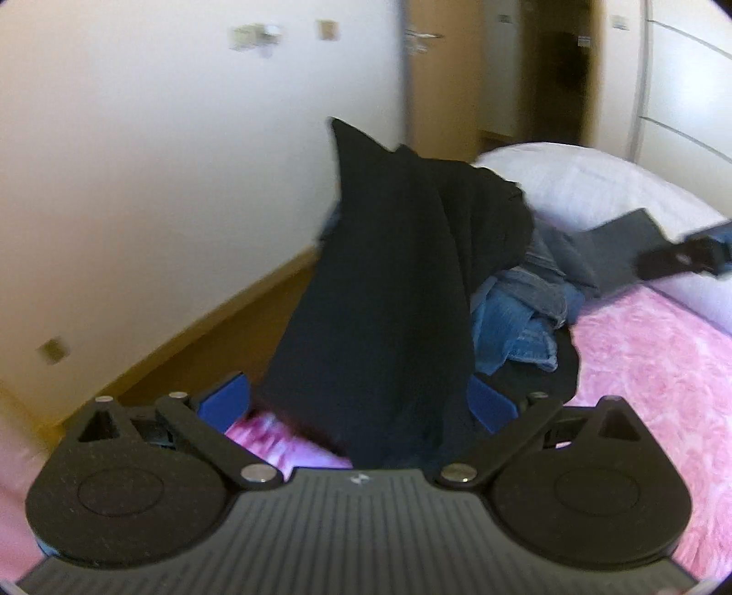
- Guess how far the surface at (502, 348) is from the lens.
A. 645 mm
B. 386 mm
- B
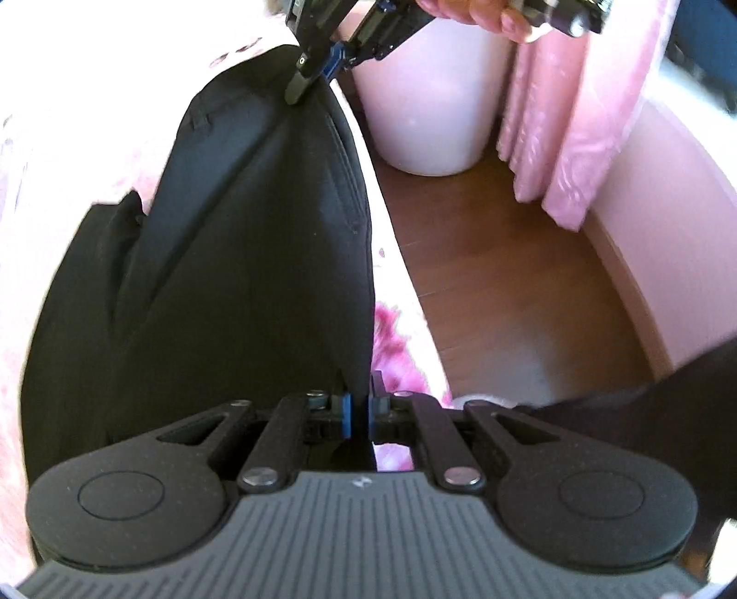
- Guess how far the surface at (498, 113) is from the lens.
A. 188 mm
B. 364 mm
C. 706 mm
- C
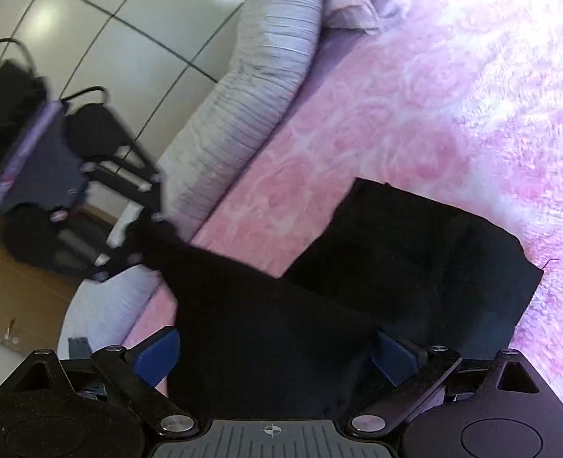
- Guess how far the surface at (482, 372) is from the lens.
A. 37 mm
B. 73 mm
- B
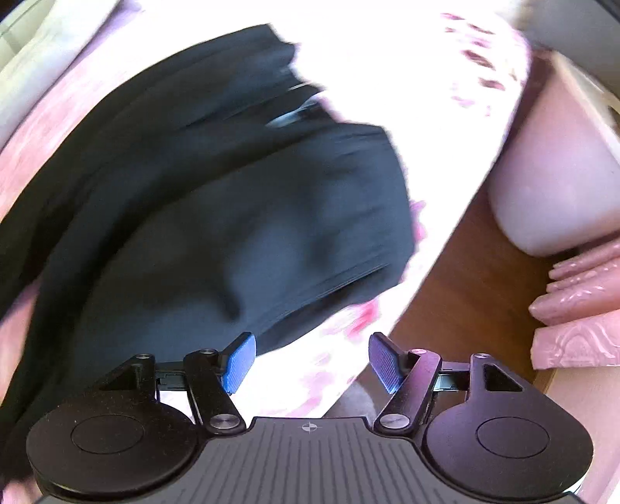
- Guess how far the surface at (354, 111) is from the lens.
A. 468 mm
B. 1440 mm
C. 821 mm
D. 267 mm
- D
